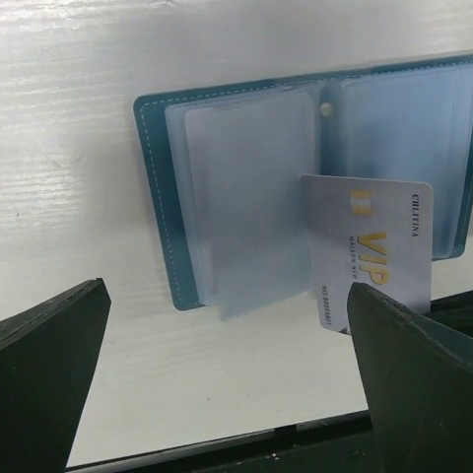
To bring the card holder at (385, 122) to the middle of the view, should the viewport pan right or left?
right
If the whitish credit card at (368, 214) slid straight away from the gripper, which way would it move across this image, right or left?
right
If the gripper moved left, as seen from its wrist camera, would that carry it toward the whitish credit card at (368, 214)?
no
